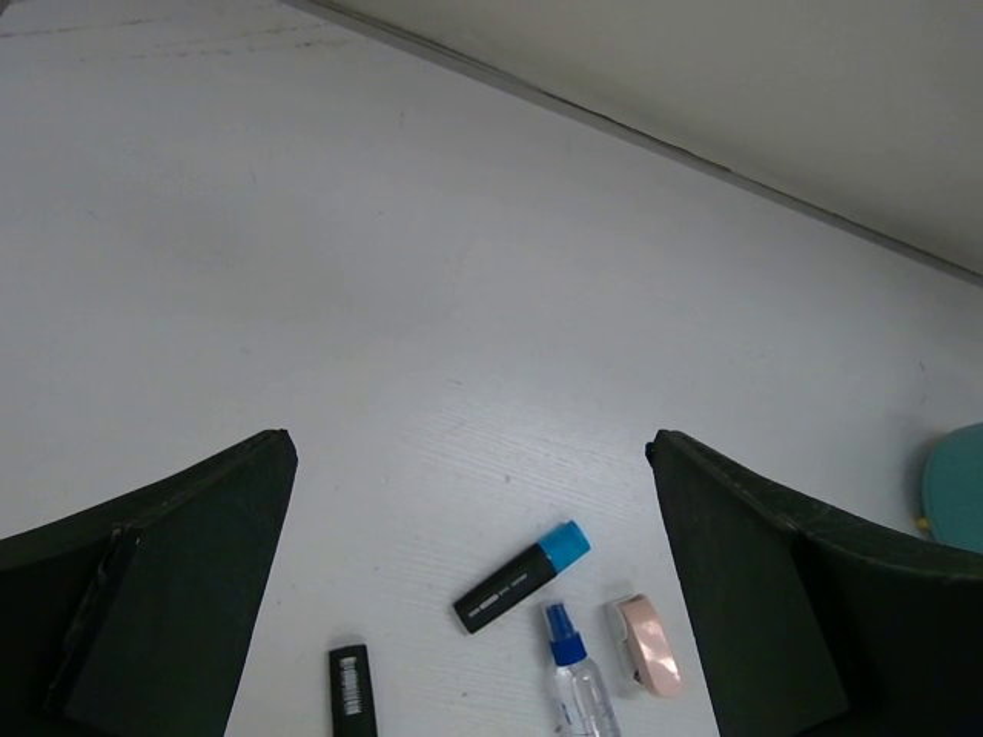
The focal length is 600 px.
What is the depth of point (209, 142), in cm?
45.5
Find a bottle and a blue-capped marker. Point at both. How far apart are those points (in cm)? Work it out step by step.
Bottle: pixel (578, 690), depth ≈ 40.2 cm
Blue-capped marker: pixel (564, 545), depth ≈ 42.7 cm
Difference in the image plane ≈ 9.1 cm
Depth difference = 42.7 − 40.2 = 2.5 cm
Total distance = √(difference in the image plane² + depth difference²) = √(9.1² + 2.5²) = 9.4 cm
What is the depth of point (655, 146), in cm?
56.8
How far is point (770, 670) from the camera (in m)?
0.09
